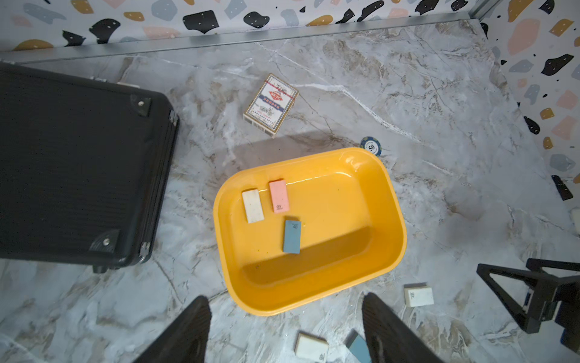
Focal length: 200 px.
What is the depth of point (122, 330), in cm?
25.8
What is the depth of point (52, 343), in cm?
24.5
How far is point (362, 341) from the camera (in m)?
0.29
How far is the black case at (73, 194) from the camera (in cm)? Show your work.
Real span ≈ 19.8 cm
Edge pixels: (63, 262), (91, 80)
Span in pixels = √((91 - 63)² + (262 - 80)²) = 184 px
Distance = focal length · real span / span in pixels = 200 · 19.8 / 184 = 21.5 cm
